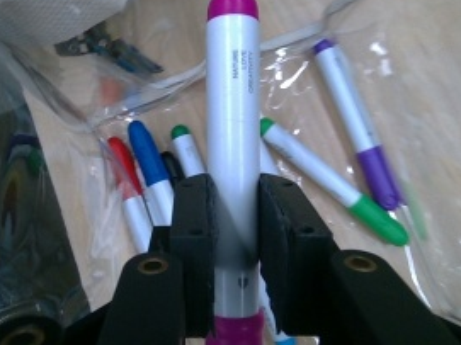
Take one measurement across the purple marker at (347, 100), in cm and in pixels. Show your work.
True size ~ 13.1 cm
Edge pixels: (323, 41), (392, 208)
Apparent size = sqrt((392 - 323)**2 + (208 - 41)**2) = 181 px
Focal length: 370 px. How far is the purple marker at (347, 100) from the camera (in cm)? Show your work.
Distance = focal length * true size / apparent size = 370 * 13.1 / 181 = 26.8 cm
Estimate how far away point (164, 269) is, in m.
0.072
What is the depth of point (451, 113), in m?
0.281
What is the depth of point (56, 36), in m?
0.127
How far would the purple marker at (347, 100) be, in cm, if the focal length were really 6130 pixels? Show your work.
Distance = focal length * true size / apparent size = 6130 * 13.1 / 181 = 443.7 cm
